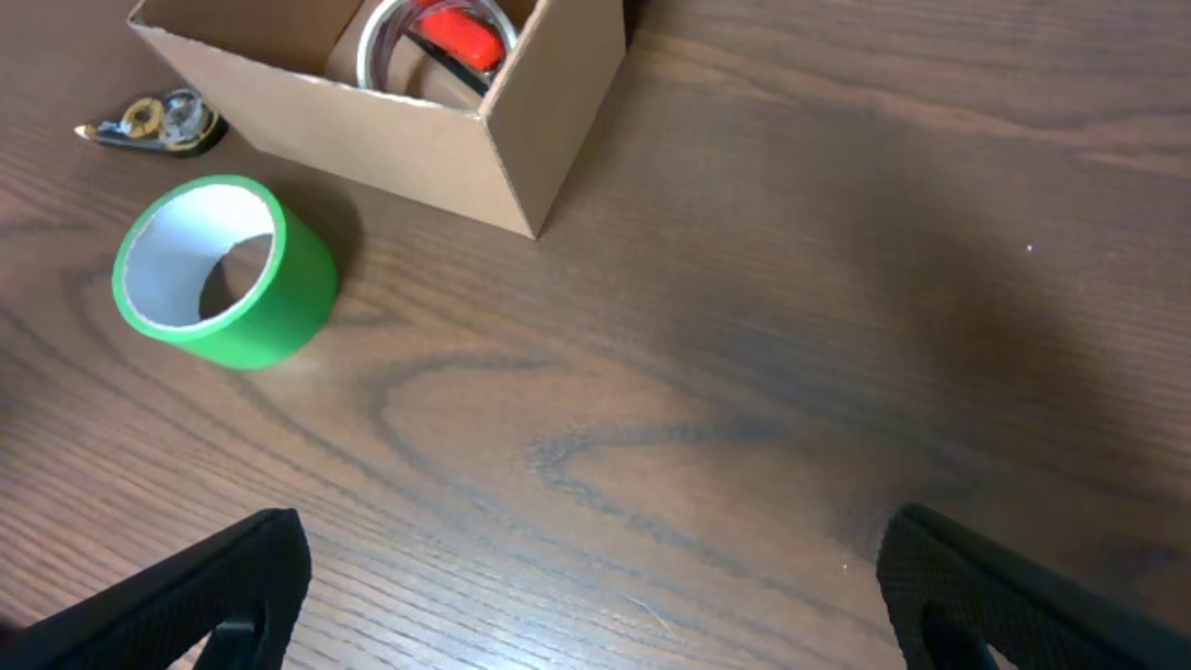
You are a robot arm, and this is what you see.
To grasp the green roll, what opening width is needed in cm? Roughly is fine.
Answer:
Just about 10 centimeters.
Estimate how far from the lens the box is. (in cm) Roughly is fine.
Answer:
Estimated at 26 centimeters.
